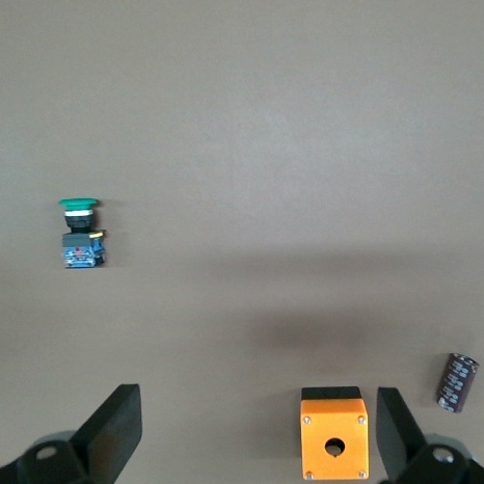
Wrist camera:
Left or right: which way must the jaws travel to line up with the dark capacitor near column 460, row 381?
Relative to my fingers, the dark capacitor near column 460, row 381 is on my right.

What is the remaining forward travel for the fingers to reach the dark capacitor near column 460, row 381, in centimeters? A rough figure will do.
Looking down the gripper's axis, the fingertips are behind the dark capacitor near column 460, row 381 by 28 cm.

